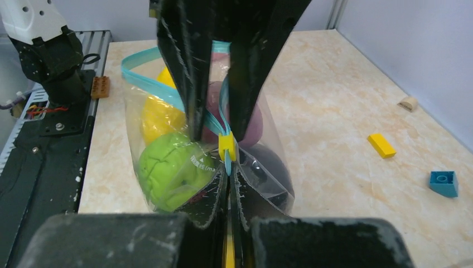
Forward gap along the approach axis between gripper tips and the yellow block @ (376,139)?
Still 20.9 cm.
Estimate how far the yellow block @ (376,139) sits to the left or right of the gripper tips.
27.3 cm to the right or so.
